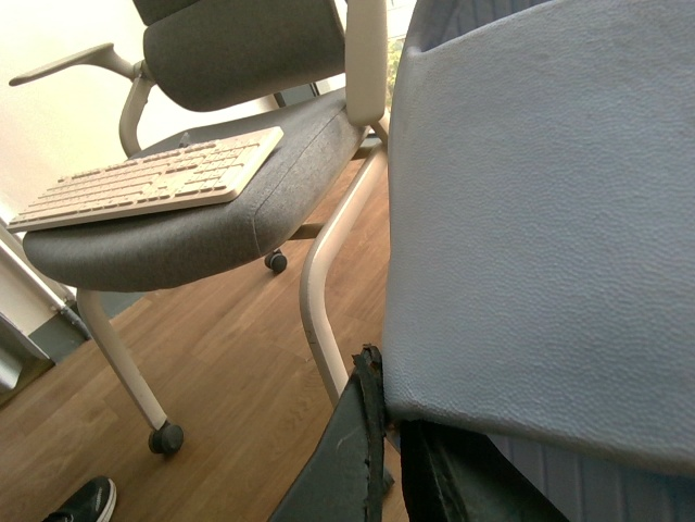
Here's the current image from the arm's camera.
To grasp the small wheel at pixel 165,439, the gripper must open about 0.061 m.
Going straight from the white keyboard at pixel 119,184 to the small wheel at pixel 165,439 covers 0.494 m.
